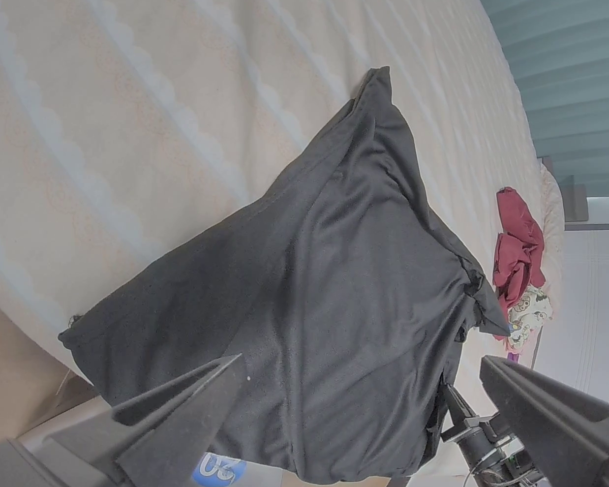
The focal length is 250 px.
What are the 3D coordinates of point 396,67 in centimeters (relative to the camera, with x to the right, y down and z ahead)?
(11.9, -24.9, 29.5)

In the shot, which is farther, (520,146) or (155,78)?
(520,146)

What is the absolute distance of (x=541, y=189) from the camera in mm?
896

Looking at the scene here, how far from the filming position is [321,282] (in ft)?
0.764

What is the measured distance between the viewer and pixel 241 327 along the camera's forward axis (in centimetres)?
19.0

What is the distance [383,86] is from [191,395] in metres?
0.327

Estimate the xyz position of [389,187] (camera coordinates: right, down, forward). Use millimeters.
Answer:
(97, -66, 279)

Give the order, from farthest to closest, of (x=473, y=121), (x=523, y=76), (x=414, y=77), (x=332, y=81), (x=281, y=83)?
(x=523, y=76)
(x=473, y=121)
(x=414, y=77)
(x=332, y=81)
(x=281, y=83)

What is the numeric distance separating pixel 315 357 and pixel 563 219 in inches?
65.76

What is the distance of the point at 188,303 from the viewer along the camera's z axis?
0.551 ft

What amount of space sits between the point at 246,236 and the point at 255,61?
0.150m

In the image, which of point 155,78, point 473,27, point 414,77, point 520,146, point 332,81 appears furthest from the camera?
point 520,146

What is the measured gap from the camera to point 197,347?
0.171m

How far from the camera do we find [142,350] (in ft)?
0.498

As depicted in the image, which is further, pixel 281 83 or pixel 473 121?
pixel 473 121

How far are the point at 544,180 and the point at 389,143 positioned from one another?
134.3cm

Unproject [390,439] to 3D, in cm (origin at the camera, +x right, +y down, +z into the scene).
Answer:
(10.4, 27.0, 28.3)

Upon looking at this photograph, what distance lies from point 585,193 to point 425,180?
184.3cm

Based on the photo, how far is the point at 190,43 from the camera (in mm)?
164

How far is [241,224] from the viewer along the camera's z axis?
0.616 ft

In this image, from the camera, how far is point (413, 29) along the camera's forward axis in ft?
1.063

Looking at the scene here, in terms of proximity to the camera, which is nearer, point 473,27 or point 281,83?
point 281,83

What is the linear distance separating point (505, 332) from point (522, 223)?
0.292 meters
